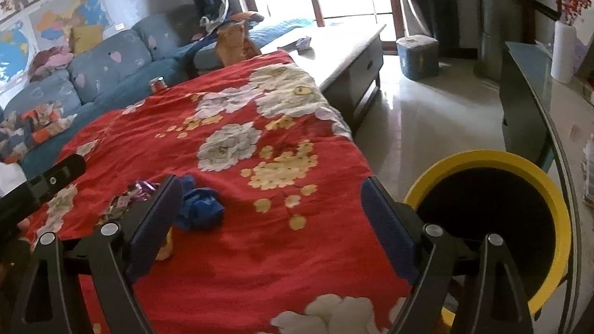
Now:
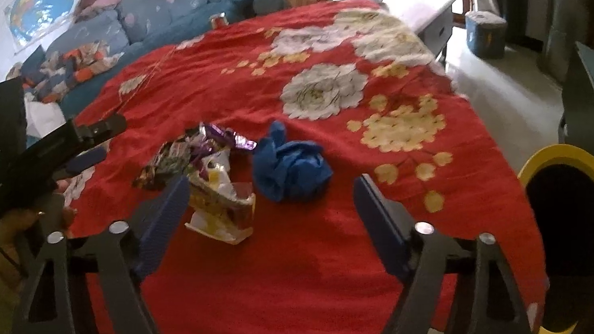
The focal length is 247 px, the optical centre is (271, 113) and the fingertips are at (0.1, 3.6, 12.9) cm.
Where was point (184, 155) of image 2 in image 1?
[127, 205]
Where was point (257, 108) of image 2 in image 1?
[179, 166]
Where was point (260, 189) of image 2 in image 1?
[175, 223]
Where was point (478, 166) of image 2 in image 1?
[340, 191]
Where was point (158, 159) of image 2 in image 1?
[110, 209]
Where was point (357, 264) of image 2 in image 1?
[239, 268]
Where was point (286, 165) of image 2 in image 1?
[189, 205]
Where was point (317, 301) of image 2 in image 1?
[213, 293]
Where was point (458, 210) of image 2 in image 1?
[318, 227]
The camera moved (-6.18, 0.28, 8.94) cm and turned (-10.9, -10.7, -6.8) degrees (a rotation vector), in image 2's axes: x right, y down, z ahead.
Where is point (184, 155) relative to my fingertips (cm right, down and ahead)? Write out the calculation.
Match in image 1: (127, 205)
Lens distortion: too large to triangulate
Estimated depth ~ 24.9 cm
Right of the camera ~ -9.3 cm
Down from the camera ~ 4.5 cm
Offset = (right, down, depth) - fingertips = (-9.3, 4.5, 24.9) - (0.1, 3.6, 12.9) = (-9.4, 0.9, 12.0) cm
If I closed now, would that point be between the fingertips? no
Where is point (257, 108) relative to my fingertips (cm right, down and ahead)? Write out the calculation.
Match in image 1: (179, 166)
Lens distortion: too large to triangulate
Estimated depth ~ 31.5 cm
Right of the camera = (x - centre x) * depth / focal length = (257 - 271) * 31.5 / 247 = -1.8 cm
Down from the camera = (y - centre y) * depth / focal length = (108 - 113) * 31.5 / 247 = -0.6 cm
Offset = (right, down, depth) - fingertips = (-1.8, -0.6, 31.5) - (0.1, 3.6, 12.9) = (-1.9, -4.2, 18.6) cm
If I closed now, would that point be between the fingertips? no
